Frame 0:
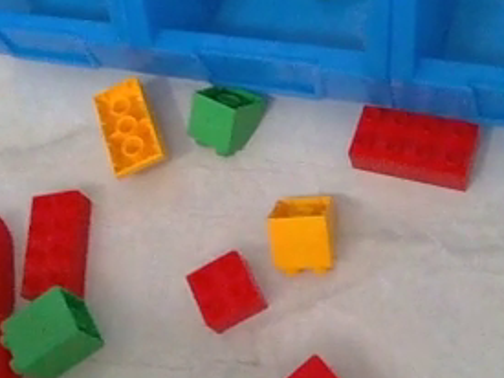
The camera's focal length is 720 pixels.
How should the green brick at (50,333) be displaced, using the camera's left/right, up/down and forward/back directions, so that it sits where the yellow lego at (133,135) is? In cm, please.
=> right 3.5 centimeters / up 10.8 centimeters / forward 5.5 centimeters
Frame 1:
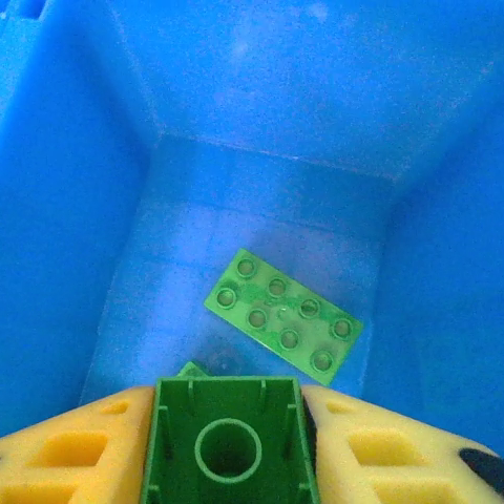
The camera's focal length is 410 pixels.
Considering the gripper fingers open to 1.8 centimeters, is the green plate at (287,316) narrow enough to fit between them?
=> no
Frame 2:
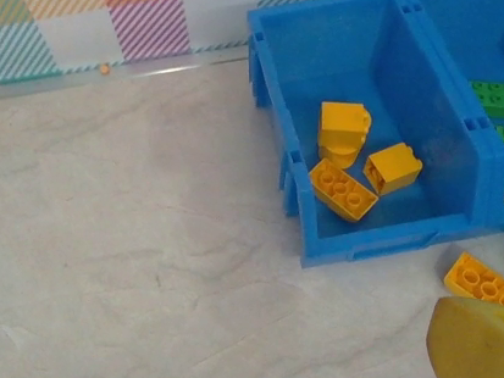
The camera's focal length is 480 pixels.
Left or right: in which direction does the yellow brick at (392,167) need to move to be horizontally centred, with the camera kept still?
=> left
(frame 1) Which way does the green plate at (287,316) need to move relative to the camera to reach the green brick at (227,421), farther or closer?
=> closer
